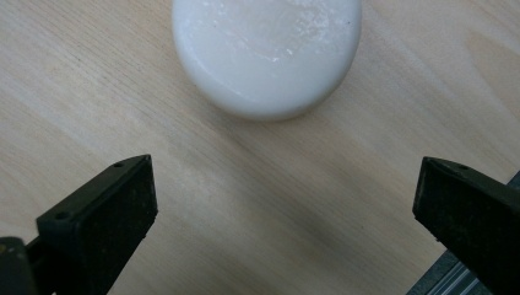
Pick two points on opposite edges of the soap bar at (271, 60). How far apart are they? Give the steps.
Actual span: about 5.4 cm
Edges: (180, 60), (352, 60)
Span in pixels = 352 - 180 = 172 px
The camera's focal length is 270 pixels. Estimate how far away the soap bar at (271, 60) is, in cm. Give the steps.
Depth = focal length * actual span / span in pixels = 270 * 5.4 / 172 = 8.5 cm
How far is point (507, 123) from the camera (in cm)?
11.5
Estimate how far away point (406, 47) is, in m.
0.11
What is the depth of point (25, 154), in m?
0.13
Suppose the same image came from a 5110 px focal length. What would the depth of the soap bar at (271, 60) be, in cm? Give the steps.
Depth = focal length * actual span / span in pixels = 5110 * 5.4 / 172 = 160.4 cm
